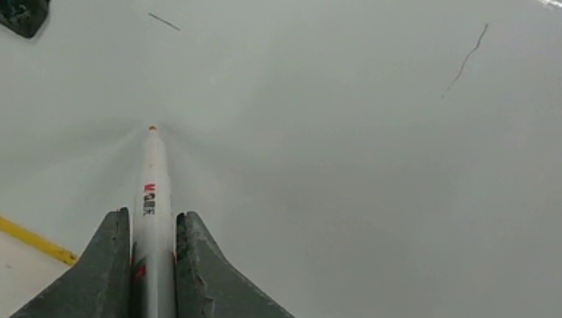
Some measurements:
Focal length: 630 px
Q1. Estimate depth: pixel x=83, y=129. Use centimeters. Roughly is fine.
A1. 22 cm.

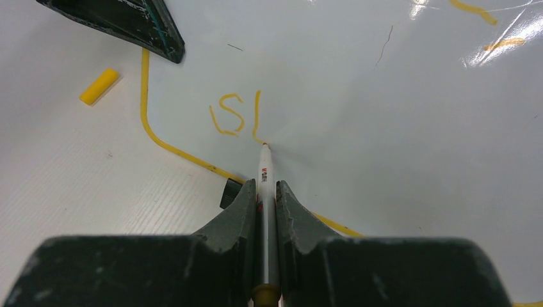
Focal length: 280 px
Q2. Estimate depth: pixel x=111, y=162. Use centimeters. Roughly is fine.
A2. 25 cm.

